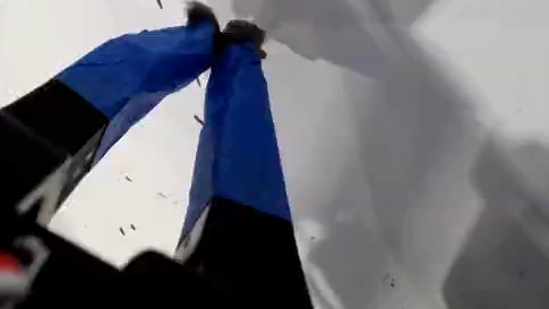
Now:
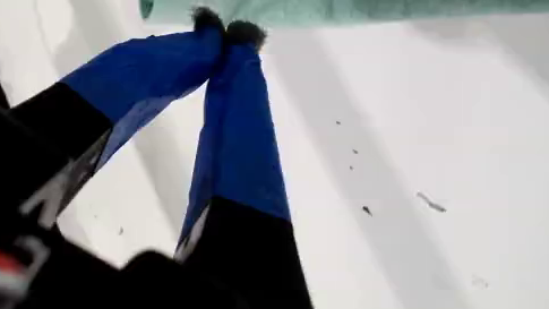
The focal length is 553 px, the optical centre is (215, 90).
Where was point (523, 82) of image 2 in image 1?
[19, 22]
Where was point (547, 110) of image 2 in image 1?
[31, 35]
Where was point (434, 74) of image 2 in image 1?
out of view
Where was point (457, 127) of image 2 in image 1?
[14, 77]
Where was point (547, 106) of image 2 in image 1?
[30, 32]
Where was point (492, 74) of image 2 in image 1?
[10, 26]
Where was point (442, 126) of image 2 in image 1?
[10, 81]
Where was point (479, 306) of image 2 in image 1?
[67, 218]
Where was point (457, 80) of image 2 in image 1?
[3, 42]
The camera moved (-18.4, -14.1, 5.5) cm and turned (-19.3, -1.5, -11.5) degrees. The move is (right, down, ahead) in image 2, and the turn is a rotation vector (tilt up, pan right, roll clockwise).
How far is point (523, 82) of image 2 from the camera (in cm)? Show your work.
In image 1: (19, 22)
Lens distortion: small
Without the rotation = (19, 22) rotated by (19.3, 1.5, 11.5) degrees = (52, -223)
Shift in x = 52 - 523 = -471 px
Pixels from centre = 52 - 215 = -163 px
Depth = (focal length * move right - pixels from centre * move ahead) / shift = (553 * (-18.4) - (-163) * 5.5) / (-471) = (-10175.2 - (-896.5)) / (-471) = -9278.7 / (-471) = 19.7 cm
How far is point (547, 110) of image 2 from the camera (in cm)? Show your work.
In image 1: (31, 35)
Lens distortion: small
Without the rotation = (31, 35) rotated by (19.3, 1.5, 11.5) degrees = (64, -205)
Shift in x = 64 - 547 = -483 px
Pixels from centre = 64 - 215 = -151 px
Depth = (focal length * move right - pixels from centre * move ahead) / shift = (553 * (-18.4) - (-151) * 5.5) / (-483) = (-10175.2 - (-830.5)) / (-483) = -9344.7 / (-483) = 19.3 cm
